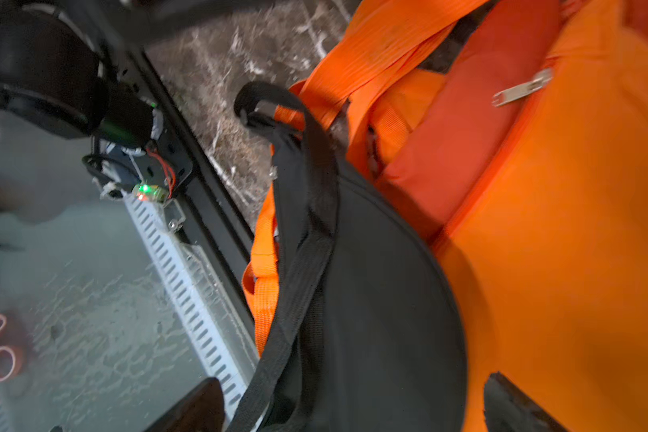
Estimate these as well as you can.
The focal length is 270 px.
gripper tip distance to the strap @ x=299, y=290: 11.5 cm
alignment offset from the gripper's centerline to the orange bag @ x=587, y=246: 14.0 cm right, 1.1 cm up
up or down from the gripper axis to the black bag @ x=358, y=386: down
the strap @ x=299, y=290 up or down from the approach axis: down
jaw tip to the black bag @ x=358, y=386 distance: 10.3 cm
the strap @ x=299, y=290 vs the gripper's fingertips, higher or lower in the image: higher
